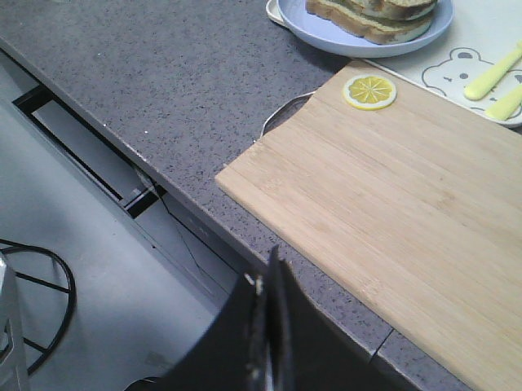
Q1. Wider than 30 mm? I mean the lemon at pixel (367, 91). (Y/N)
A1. Y

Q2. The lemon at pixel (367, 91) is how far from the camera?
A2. 453 mm

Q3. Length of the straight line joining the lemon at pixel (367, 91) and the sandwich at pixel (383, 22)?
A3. 103 mm

